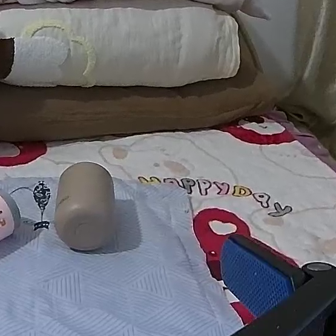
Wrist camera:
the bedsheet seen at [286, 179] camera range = 81.9 cm
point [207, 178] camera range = 79.8 cm
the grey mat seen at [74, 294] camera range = 49.0 cm
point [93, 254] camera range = 55.8 cm
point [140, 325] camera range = 46.1 cm
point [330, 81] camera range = 135.2 cm
